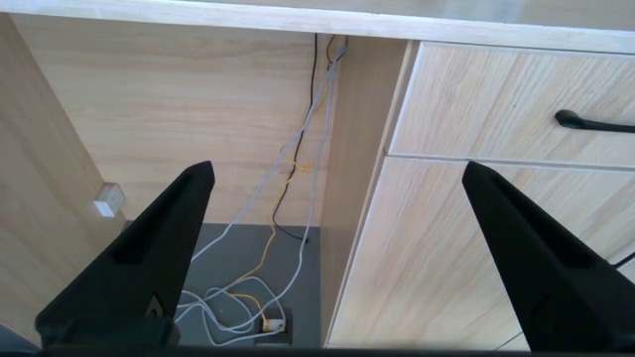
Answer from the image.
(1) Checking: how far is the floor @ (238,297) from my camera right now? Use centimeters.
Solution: I'd say 108.1 cm.
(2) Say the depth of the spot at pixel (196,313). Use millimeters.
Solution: Around 1046 mm.
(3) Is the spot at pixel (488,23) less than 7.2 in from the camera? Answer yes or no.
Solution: No
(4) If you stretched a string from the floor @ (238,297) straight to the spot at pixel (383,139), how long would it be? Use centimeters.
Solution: Around 90.0 cm, point to point.
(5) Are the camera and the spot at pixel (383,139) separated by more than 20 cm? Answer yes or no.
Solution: Yes
